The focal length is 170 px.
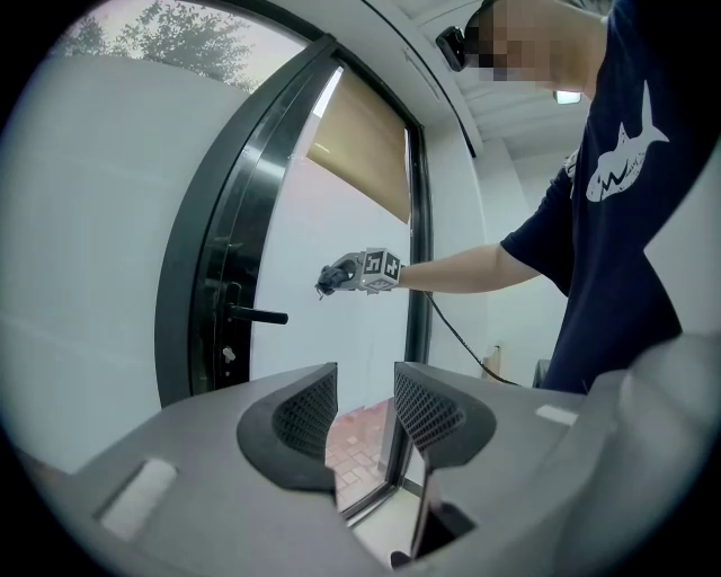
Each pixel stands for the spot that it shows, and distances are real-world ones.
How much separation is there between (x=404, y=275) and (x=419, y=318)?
1.875 ft

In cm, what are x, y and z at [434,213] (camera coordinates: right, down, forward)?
(44.7, -45.5, 97.3)

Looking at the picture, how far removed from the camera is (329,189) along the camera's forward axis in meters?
0.522

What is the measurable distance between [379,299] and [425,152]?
3.922 feet

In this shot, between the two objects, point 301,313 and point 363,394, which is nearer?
point 301,313

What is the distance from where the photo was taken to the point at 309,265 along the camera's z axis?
0.468 metres

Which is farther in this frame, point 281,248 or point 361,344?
point 361,344

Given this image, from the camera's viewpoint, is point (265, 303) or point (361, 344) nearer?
point (265, 303)

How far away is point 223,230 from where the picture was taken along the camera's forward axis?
0.277 m

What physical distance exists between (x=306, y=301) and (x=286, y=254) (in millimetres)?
140

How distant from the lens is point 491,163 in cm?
136.0

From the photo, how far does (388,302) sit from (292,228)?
49.2 cm

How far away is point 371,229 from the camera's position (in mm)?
670

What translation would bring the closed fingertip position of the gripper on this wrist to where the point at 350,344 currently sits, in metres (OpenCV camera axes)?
(-0.049, 0.148, 0.458)

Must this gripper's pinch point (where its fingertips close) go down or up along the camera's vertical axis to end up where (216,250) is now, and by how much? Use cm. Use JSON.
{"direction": "up", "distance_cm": 12.3}

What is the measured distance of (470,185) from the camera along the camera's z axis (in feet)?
2.868

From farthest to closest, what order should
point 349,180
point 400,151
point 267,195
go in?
point 400,151 > point 349,180 > point 267,195

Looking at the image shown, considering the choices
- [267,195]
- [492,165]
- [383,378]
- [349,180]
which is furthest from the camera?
[492,165]

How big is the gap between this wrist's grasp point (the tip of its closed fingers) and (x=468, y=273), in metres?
0.331

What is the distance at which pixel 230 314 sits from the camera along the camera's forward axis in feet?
0.960

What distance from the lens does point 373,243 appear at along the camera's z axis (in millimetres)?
678

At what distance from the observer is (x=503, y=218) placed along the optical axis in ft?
4.201

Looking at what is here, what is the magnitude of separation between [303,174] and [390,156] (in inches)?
22.61

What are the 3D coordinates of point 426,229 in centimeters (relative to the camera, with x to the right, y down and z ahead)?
(38.1, -34.1, 95.7)

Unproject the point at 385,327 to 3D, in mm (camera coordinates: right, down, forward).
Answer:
(100, 180, 723)

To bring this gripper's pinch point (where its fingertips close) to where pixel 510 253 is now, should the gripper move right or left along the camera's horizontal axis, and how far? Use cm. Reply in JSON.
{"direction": "right", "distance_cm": 30.5}

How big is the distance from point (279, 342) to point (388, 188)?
77.4 cm
